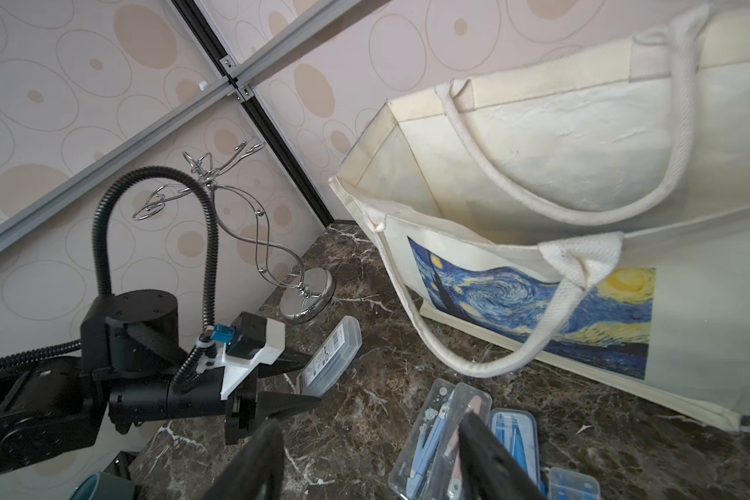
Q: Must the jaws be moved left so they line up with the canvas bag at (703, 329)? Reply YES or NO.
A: NO
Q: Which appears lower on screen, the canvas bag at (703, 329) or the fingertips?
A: the fingertips
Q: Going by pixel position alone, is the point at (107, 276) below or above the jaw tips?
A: above
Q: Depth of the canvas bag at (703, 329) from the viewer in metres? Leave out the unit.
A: 0.202
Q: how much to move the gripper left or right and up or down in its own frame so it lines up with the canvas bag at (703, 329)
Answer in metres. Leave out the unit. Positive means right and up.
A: (0.228, -0.041)
